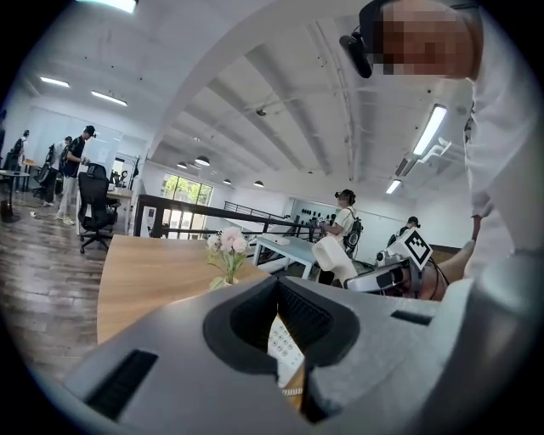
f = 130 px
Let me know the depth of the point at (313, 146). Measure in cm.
About 379 cm

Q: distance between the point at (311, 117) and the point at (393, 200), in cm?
About 473 cm

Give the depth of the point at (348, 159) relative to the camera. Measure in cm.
About 357 cm

